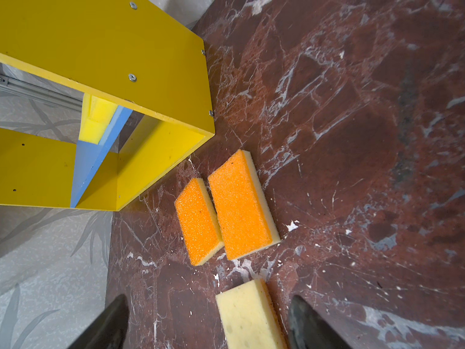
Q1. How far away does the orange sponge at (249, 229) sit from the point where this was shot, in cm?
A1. 24 cm

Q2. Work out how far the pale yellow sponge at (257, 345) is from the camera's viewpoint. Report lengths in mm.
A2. 212 mm

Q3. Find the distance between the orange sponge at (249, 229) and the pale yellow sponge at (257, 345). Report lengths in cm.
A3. 11 cm

